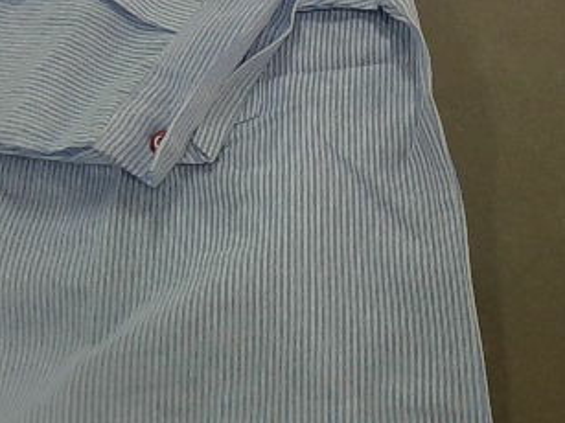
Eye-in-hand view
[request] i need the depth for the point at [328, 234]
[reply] 33.0 centimetres
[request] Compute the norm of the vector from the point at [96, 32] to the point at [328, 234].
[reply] 15.3 centimetres
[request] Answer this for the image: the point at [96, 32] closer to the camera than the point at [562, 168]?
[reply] No
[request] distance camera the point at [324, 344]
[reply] 30.8 centimetres
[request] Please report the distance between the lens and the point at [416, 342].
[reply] 30.1 centimetres
